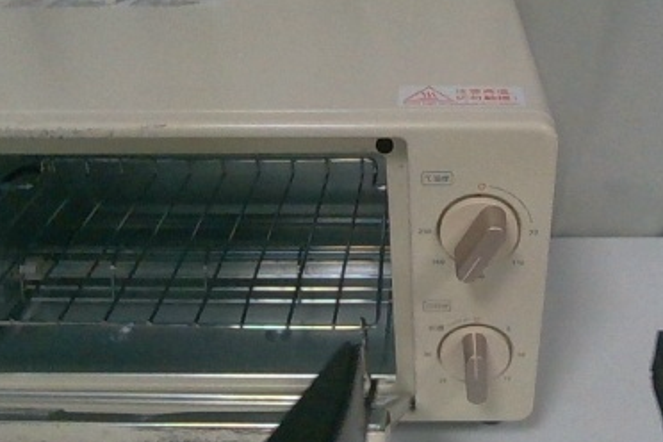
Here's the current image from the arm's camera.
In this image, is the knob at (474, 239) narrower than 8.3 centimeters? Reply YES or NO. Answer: YES.
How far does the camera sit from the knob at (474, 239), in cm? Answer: 30.8
